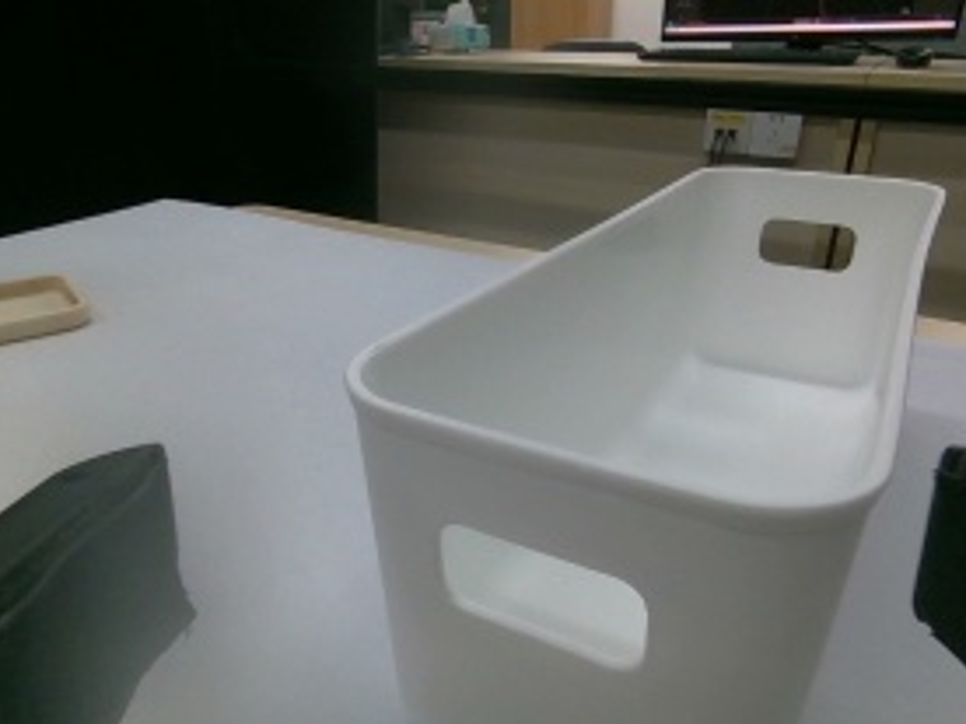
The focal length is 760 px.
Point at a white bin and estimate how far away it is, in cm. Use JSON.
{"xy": [628, 421], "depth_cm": 31.4}
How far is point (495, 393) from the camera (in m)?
0.206
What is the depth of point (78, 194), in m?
1.442
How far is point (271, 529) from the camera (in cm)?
26.4
